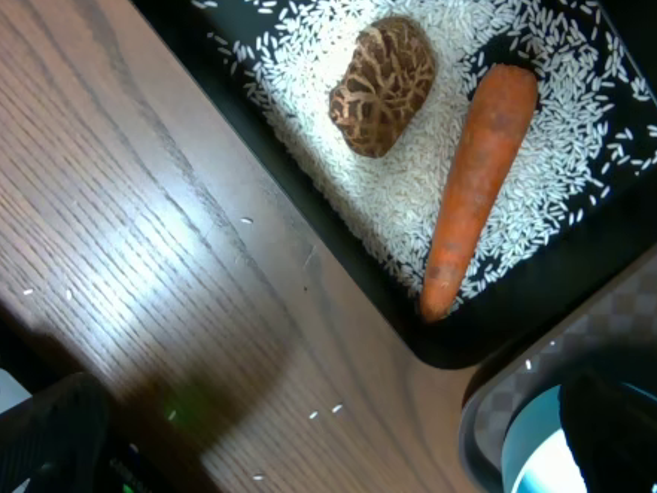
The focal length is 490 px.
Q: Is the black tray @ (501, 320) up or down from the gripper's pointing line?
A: Down.
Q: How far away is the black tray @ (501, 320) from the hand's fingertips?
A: 19.1 cm.
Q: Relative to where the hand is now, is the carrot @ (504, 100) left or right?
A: Right.
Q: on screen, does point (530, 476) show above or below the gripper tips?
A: Below.
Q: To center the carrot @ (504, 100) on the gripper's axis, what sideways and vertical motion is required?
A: 7.8 cm right, then 2.7 cm up.
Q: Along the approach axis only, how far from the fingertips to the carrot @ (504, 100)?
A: 15.3 cm.
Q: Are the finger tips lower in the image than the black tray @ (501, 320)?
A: Yes.
